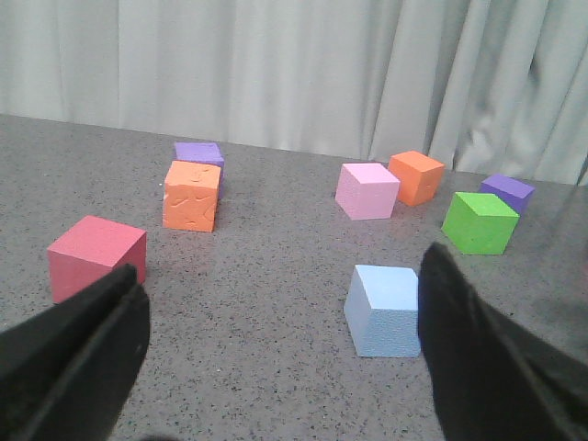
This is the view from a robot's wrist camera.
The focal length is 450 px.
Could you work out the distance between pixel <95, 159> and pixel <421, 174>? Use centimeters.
~47.9cm
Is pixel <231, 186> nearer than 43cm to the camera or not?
No
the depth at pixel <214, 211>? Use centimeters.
Somewhere near 53.5cm.
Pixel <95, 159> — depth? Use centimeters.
66.7cm or so.
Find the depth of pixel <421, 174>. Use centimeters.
Pixel <421, 174> sits about 66.0cm away.
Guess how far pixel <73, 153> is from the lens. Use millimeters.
Roughly 674mm from the viewpoint.
